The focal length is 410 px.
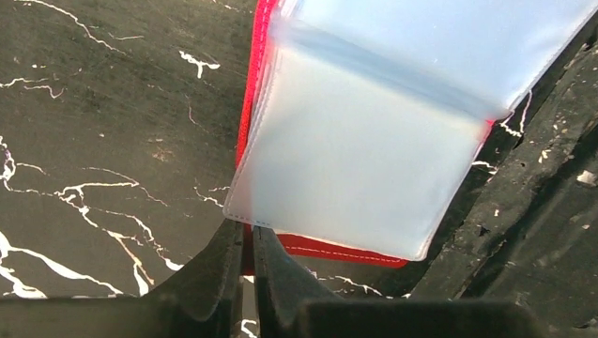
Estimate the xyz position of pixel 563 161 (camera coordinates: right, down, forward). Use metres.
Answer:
(0.112, -0.003, 0.186)

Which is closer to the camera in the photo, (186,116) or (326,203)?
(326,203)

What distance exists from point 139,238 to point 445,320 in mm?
183

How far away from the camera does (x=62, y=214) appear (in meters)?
0.184

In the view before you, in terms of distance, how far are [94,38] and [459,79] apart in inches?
5.30

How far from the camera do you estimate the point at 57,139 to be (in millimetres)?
168

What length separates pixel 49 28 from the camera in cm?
14.9

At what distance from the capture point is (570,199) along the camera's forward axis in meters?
0.193

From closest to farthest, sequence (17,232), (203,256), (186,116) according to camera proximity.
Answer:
(203,256)
(186,116)
(17,232)

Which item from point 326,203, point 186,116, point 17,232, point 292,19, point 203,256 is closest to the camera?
point 203,256

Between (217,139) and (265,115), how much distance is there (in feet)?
0.178

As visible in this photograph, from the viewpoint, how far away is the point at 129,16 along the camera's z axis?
14.9 cm

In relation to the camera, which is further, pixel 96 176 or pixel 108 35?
pixel 96 176

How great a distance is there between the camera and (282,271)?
0.298 feet

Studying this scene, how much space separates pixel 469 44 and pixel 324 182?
0.205 feet

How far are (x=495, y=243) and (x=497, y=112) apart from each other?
0.081 m

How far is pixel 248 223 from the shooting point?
130mm

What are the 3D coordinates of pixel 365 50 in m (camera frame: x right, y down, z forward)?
(0.020, -0.036, 0.127)

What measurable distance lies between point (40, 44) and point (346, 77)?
4.79 inches

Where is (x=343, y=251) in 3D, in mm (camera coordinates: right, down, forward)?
(17, 33, 165)

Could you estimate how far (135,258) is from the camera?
19.6cm

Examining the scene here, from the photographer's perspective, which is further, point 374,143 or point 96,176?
point 96,176

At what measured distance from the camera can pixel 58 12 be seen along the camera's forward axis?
0.483 feet
